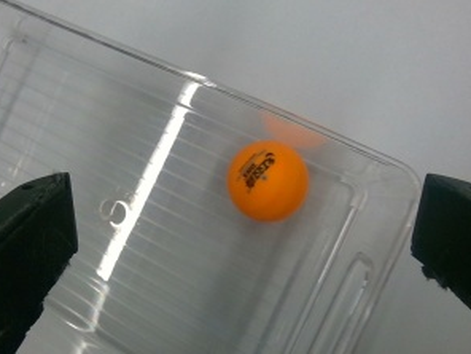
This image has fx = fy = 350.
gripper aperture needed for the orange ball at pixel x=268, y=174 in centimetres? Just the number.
3.9
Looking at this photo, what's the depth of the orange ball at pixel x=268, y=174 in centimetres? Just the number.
15.7
